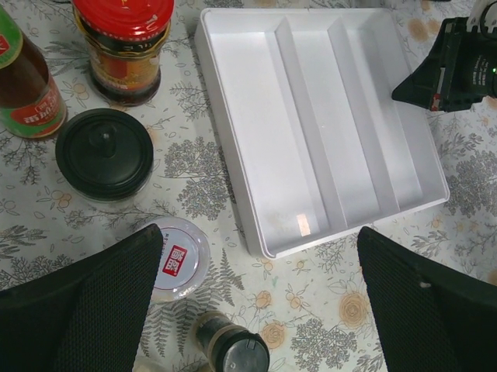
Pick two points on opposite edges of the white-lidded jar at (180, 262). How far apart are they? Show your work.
Actual size ≈ 5.7 cm
Edge pixels: (180, 298), (181, 219)
Size in pixels = √((181 − 180)² + (298 − 219)²) = 79 px
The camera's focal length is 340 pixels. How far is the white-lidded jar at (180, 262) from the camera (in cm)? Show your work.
Depth = focal length × actual size ÷ size in pixels = 340 × 5.7 ÷ 79 = 24.5 cm
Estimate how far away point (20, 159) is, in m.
0.298
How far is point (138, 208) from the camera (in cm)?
32.7
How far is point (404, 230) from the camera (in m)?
0.446
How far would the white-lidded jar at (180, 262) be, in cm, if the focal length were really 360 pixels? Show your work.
Depth = focal length × actual size ÷ size in pixels = 360 × 5.7 ÷ 79 = 26.0 cm
